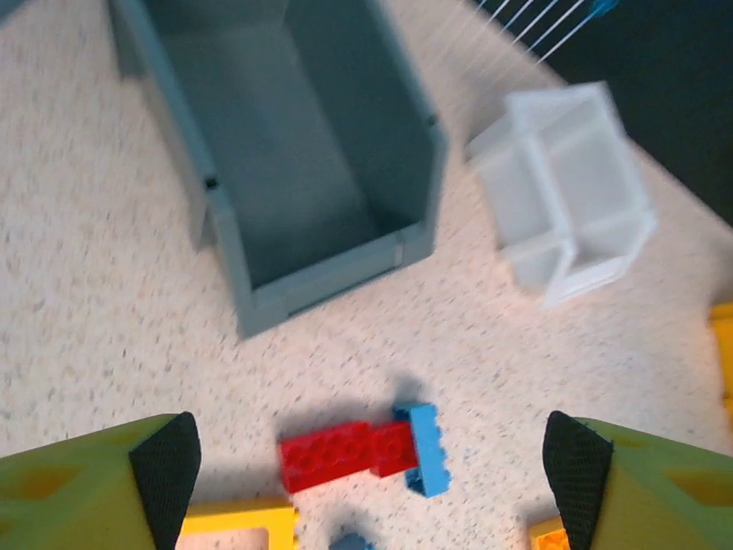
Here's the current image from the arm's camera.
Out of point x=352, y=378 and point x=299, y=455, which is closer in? point x=299, y=455
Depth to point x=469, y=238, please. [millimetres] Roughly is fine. about 412 mm
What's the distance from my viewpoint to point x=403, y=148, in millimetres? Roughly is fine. about 303 mm
